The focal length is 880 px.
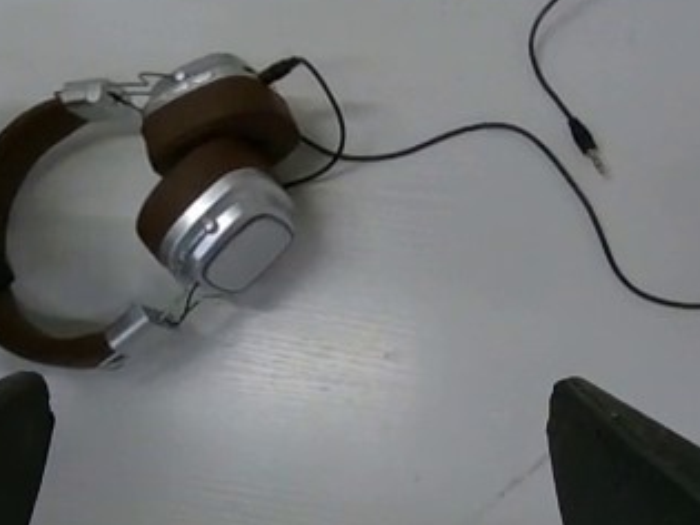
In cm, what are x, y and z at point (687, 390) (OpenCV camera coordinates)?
(15.8, 6.0, 40.9)

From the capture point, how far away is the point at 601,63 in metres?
0.46

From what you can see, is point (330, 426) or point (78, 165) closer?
point (330, 426)

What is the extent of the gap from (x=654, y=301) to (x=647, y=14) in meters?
0.15

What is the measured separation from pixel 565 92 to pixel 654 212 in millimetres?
78

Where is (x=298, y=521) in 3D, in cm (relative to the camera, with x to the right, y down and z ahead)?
(-2.6, 13.0, 43.5)

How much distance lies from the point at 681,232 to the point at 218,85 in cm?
23.5

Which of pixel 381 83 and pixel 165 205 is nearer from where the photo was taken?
pixel 165 205

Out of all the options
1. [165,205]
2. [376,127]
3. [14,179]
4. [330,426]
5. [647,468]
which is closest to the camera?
[647,468]

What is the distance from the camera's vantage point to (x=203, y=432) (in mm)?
457

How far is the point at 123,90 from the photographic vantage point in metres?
0.48

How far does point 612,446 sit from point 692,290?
32.8 centimetres

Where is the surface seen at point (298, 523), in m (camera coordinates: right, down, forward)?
(-0.026, 0.131, 0.435)

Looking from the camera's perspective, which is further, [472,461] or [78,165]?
[78,165]

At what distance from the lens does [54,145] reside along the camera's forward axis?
0.51m

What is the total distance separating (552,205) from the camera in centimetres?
44.3

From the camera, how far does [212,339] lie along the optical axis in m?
0.47

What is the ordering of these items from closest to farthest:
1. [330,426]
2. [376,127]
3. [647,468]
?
1. [647,468]
2. [330,426]
3. [376,127]

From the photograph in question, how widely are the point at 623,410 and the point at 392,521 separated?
32.0cm

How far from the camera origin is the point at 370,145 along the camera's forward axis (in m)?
0.47

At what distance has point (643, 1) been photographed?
0.46 m

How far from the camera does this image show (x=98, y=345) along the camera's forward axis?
44.4cm
